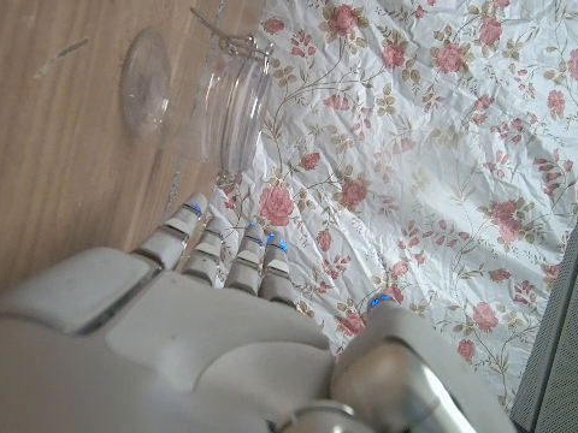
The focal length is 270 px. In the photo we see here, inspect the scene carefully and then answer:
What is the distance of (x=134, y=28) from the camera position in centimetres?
16.4

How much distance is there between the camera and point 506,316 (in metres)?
0.662

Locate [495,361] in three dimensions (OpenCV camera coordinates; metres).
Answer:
(0.484, 0.318, 0.660)

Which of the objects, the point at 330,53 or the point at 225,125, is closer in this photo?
the point at 225,125

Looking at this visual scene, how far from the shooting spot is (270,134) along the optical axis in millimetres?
593

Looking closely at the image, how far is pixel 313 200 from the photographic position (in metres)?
0.608

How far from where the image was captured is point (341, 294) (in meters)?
0.608

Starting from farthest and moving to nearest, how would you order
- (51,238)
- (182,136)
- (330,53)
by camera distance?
(330,53)
(182,136)
(51,238)

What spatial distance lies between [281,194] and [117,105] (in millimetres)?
438

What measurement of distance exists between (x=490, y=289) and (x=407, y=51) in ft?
1.747

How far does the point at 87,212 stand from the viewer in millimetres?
164

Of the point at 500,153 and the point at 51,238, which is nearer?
the point at 51,238

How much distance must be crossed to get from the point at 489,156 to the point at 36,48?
29.82 inches

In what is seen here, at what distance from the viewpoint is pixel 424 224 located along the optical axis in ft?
2.069

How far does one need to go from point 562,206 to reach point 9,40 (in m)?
0.911

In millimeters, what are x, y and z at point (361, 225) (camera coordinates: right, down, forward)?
(162, 20, 620)

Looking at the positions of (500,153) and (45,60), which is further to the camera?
(500,153)

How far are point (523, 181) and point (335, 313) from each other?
1.639ft

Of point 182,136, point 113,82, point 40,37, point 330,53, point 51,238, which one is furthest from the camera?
point 330,53

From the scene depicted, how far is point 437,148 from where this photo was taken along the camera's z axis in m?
0.624

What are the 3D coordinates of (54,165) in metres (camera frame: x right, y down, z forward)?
(-0.118, -0.024, 0.129)

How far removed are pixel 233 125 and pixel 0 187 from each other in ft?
0.381

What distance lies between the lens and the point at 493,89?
24.19 inches
